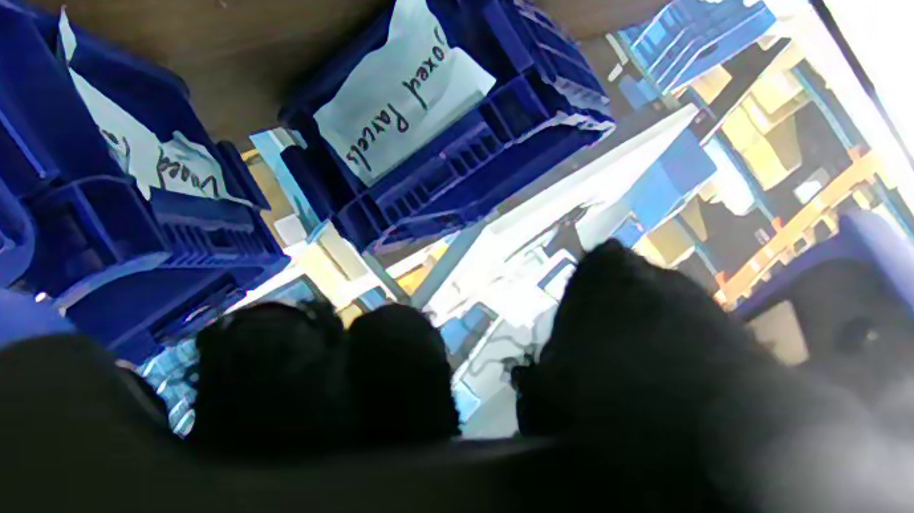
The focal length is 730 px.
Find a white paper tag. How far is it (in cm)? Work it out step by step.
Location: (414, 84)
Endpoints: (326, 139), (447, 40)
Apparent size = √((447 - 326)² + (139 - 40)²) = 156 px
Real size ≈ 12.3 cm
Distance = focal length · real size / apparent size = 730 · 12.3 / 156 = 57.6 cm
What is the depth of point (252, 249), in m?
0.41
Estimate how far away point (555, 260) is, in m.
0.88
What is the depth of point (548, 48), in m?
0.55
